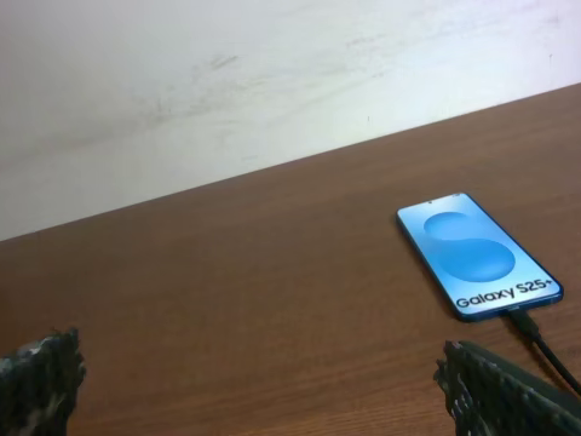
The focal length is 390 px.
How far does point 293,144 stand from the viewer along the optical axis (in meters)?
0.618

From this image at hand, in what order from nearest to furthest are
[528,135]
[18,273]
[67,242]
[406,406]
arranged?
1. [406,406]
2. [528,135]
3. [18,273]
4. [67,242]

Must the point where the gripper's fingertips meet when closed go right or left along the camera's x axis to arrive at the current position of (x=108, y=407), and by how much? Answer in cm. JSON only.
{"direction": "left", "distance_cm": 14.1}

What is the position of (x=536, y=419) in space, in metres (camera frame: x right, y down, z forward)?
(0.042, 0.035, 0.069)

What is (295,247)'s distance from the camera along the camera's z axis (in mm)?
431

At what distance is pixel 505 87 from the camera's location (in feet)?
1.953

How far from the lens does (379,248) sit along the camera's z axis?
0.394m

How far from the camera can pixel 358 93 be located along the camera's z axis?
0.584 metres

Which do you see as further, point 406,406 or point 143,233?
point 143,233

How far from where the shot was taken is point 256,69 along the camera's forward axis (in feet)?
1.827

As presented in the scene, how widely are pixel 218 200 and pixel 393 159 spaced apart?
0.256 meters

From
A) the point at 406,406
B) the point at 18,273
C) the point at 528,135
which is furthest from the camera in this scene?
the point at 18,273

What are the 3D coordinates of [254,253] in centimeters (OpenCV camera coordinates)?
(-4.1, 4.0, 44.1)

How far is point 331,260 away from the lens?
15.68 inches

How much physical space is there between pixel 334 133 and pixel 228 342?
1.257 feet

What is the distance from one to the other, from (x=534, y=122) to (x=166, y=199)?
0.543m

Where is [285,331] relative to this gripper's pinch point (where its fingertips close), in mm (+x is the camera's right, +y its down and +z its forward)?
(1, 62, 239)

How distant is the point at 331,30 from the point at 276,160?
0.202 meters

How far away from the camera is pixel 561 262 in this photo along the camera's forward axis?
325 mm

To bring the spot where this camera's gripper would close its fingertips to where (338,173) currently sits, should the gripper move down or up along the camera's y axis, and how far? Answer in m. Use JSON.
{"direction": "up", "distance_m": 0.096}

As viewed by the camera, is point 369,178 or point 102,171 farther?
point 102,171

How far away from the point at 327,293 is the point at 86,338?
9.79 inches

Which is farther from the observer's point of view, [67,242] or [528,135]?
[67,242]

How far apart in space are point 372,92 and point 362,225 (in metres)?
0.247

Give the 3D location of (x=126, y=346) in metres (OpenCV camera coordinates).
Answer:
(-0.156, 0.122, 0.363)

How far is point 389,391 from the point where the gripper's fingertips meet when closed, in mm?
203

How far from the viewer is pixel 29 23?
0.506 metres
